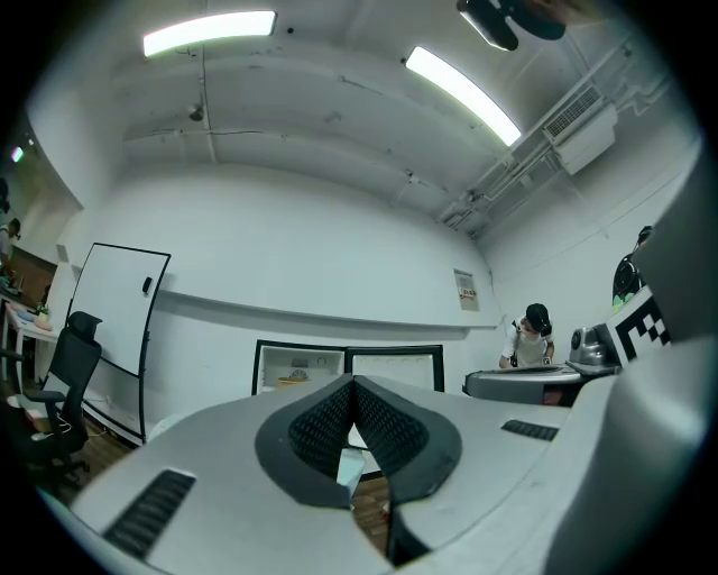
Question: Using depth, how far is the spot at column 396, row 221 from the spot at column 342, row 229? A rough figure will do.
Answer: The distance is about 73 centimetres.

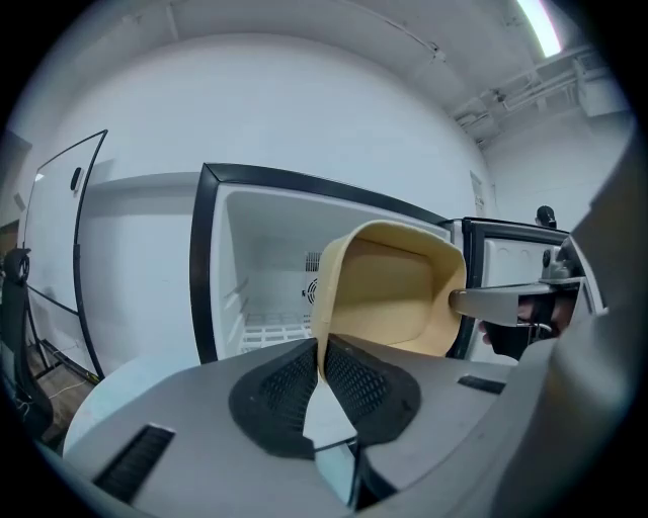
Question: Using depth, how far is the spot at column 290, row 174 from the spot at column 363, row 255? A rough figure will do.
Answer: The distance is about 11 centimetres.

